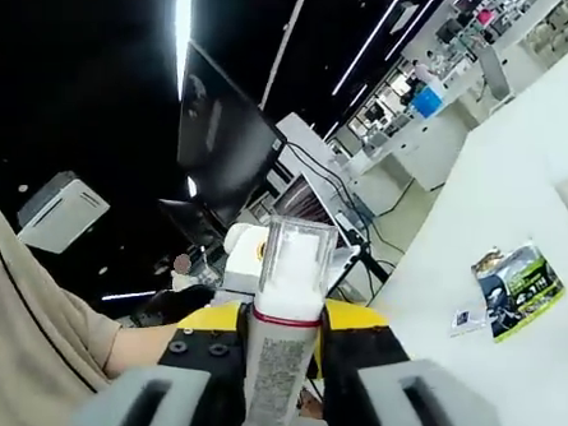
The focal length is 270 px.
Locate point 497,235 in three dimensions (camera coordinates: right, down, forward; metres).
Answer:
(0.410, 0.056, 0.397)

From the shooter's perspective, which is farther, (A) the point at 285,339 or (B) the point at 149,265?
(B) the point at 149,265

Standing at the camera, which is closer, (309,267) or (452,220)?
(309,267)

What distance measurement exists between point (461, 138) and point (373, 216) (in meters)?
2.027

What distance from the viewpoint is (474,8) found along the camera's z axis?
8.539ft

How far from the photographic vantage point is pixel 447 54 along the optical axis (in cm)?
386.7

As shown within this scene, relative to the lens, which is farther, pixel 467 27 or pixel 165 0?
pixel 467 27

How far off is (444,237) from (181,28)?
6.626ft

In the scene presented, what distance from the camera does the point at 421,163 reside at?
274.0 centimetres

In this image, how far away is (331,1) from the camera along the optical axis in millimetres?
2711

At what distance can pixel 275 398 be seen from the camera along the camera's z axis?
0.107 meters

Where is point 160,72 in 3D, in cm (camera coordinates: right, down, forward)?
(-112.8, -124.5, 198.9)

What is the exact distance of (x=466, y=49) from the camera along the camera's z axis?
136.66 inches

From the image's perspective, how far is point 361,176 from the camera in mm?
3656

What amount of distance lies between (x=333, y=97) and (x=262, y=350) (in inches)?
225.75

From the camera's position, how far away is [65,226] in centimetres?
214.9

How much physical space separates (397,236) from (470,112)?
163.5 cm

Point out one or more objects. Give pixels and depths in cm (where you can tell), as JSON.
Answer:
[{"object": "green packet", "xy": [517, 287]}, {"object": "small card", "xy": [466, 322], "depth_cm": 32.1}]
